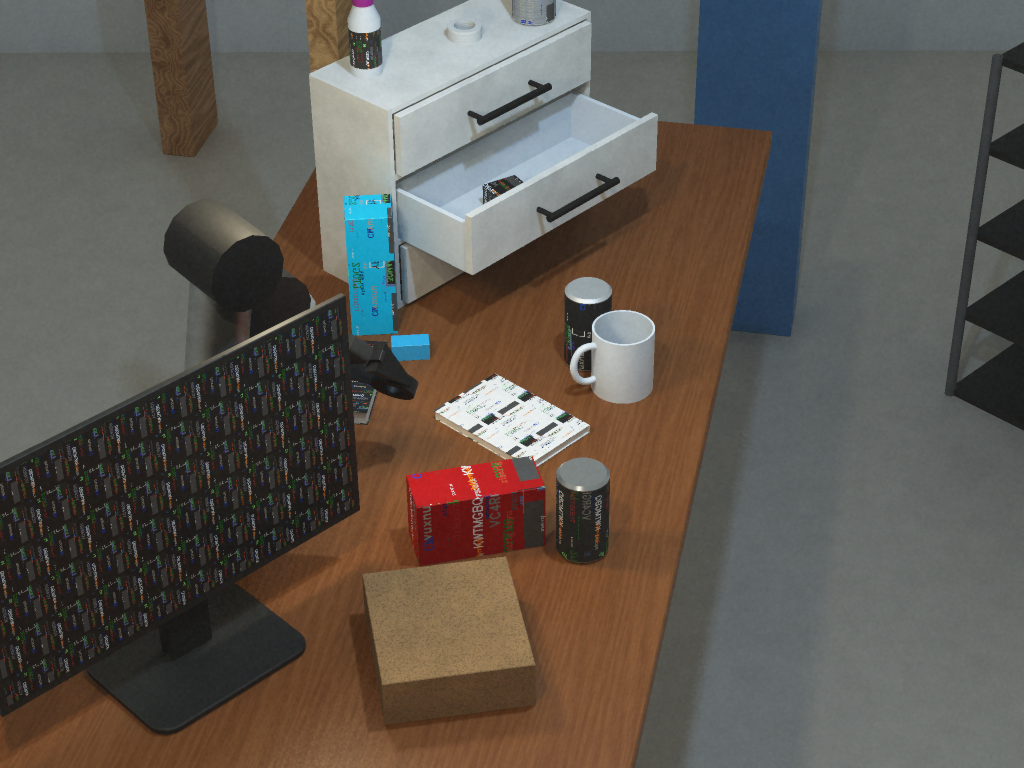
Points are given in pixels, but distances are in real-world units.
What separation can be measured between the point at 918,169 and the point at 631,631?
299.8 cm

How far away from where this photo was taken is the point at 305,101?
18.039 ft

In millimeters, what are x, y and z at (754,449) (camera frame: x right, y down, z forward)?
(504, 136, 4223)

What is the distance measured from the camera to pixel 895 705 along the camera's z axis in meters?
3.612

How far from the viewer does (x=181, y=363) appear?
4.496 meters

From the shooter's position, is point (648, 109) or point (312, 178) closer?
point (312, 178)

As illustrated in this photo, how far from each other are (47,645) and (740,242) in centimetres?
137.0

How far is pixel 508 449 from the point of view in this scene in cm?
270.5

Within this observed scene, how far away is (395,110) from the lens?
2.826 meters

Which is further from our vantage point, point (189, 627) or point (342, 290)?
point (342, 290)

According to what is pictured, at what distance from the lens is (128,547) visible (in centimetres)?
223.4

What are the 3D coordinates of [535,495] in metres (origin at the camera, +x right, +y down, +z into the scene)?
(0.029, 0.138, 2.512)

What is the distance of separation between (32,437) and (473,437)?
1813mm

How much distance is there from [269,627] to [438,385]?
54.2 centimetres

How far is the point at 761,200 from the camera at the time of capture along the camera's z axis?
4.370m

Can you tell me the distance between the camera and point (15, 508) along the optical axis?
6.867 feet

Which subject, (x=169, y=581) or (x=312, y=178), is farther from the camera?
(x=312, y=178)
